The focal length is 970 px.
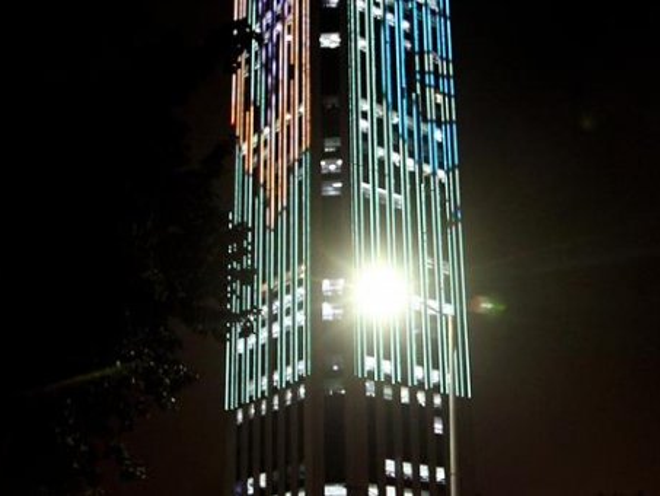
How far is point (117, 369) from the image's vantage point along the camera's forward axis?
13.8m

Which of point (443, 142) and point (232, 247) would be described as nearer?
point (232, 247)

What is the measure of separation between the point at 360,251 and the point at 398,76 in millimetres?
13659

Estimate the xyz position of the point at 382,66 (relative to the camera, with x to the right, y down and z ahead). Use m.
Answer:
(3.78, -13.08, 69.62)

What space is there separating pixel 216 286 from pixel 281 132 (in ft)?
185

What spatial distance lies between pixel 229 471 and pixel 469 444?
18.8 m

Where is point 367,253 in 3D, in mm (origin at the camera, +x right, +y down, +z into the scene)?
(2565, 345, 65399)

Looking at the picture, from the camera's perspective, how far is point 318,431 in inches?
2538

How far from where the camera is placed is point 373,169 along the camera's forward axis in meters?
68.1

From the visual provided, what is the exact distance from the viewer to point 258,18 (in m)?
74.0

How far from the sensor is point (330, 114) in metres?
69.8

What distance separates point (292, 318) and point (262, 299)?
3.94 meters

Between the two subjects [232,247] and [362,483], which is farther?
[362,483]

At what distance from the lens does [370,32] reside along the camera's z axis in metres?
70.0

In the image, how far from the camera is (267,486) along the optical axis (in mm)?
68730

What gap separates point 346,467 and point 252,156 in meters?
24.2

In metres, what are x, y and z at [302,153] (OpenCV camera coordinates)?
(-1.96, -6.67, 68.62)

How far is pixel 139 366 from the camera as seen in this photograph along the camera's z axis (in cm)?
1433

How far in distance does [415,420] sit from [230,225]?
52.4m

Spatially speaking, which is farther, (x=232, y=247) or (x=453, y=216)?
(x=453, y=216)

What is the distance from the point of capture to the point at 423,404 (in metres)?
66.8
